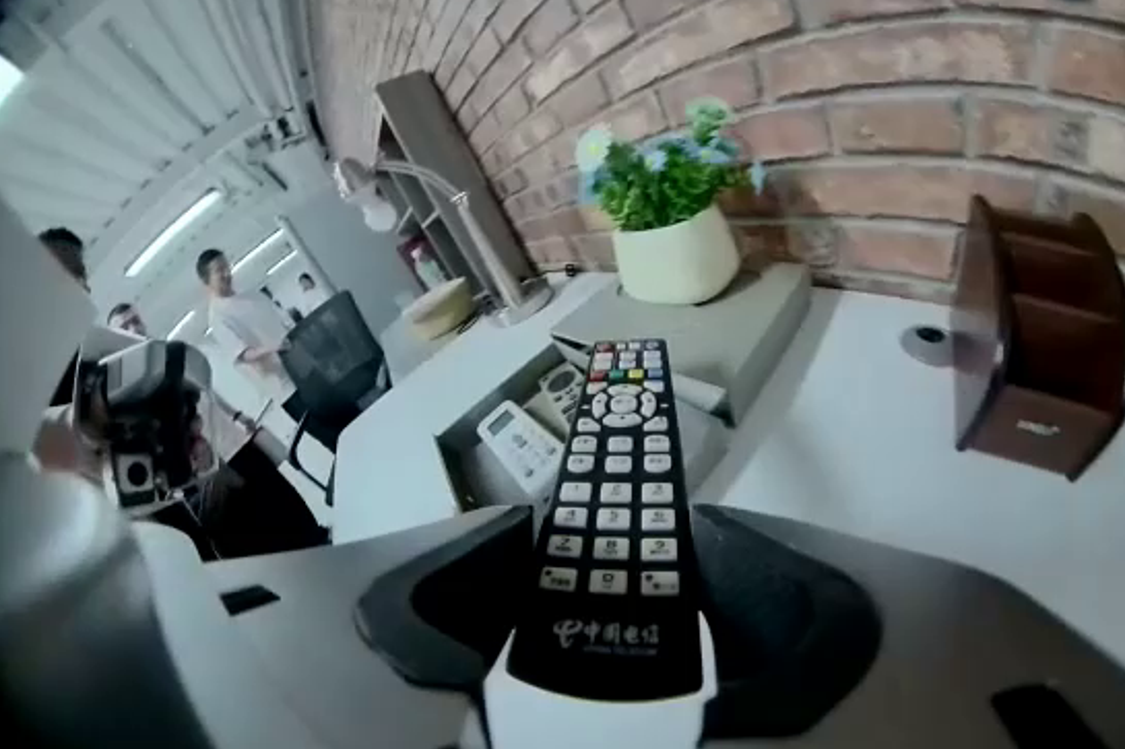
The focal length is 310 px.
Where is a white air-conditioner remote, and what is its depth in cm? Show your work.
Pixel: (523, 444)
Opposite edges: (504, 467), (543, 428)
Size in the image = √((543 − 504)² + (467 − 428)²) = 55 px
Actual size ≈ 5.0 cm
Depth = focal length × actual size ÷ size in the image = 310 × 5.0 ÷ 55 = 28.2 cm
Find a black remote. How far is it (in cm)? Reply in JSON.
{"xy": [609, 624], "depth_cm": 8.1}
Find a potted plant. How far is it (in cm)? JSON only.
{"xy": [673, 242], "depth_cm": 27.0}
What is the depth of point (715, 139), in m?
0.235
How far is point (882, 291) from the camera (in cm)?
26.9
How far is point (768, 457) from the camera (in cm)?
20.4
